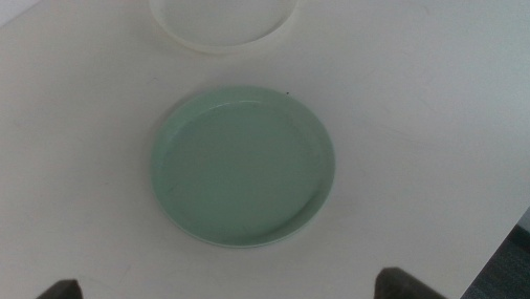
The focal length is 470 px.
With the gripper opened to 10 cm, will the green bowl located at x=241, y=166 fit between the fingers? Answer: no
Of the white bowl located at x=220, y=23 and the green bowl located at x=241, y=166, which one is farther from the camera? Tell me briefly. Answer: The more distant is the white bowl.
